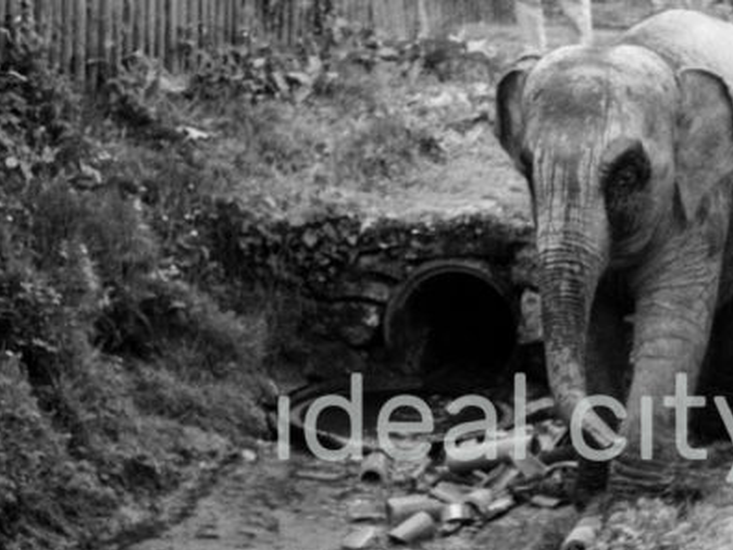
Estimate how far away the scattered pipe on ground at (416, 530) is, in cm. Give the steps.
Edge pixels: (388, 539), (437, 520)
True span: about 27.4 cm
Span in the image = sqrt((437 - 388)^2 + (539 - 520)^2) = 53 px
Focal length: about 1820 px
Depth = focal length * true span / span in the image = 1820 * 27.4 / 53 = 940.9 cm
